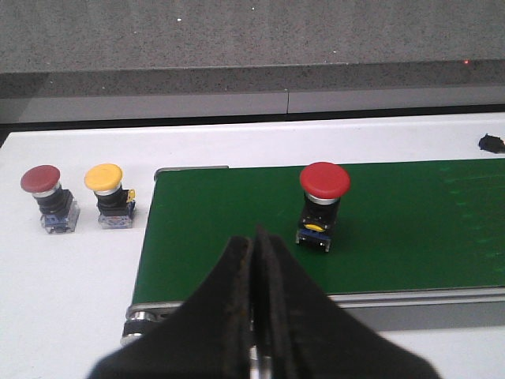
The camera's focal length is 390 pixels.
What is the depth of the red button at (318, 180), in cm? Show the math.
Actual size: about 3.9 cm
Opposite edges: (300, 180), (349, 180)
Apparent size = 349 - 300 = 49 px
Distance = focal length * actual size / apparent size = 390 * 3.9 / 49 = 31.0 cm
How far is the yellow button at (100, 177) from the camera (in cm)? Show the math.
Actual size: about 3.6 cm
Opposite edges: (85, 177), (121, 177)
Apparent size = 121 - 85 = 36 px
Distance = focal length * actual size / apparent size = 390 * 3.6 / 36 = 39.0 cm
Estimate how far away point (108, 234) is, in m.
0.441
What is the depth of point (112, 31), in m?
0.595
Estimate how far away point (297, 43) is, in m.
0.561
